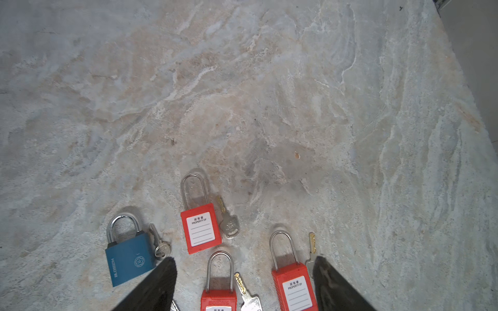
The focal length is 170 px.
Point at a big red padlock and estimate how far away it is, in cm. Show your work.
Location: (203, 237)
Edges: (180, 216), (213, 208)
Size in pixels = √((213 − 180)² + (216 − 208)²) = 34 px
Physical size ≈ 3.9 cm
Depth = focal length × physical size ÷ size in pixels = 170 × 3.9 ÷ 34 = 19.5 cm
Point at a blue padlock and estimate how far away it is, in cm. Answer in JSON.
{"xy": [130, 255], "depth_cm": 19.5}
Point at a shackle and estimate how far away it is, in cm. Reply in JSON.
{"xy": [279, 231], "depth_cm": 21.9}
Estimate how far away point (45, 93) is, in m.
0.242
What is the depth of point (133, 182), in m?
0.227
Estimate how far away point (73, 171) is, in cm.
22.3
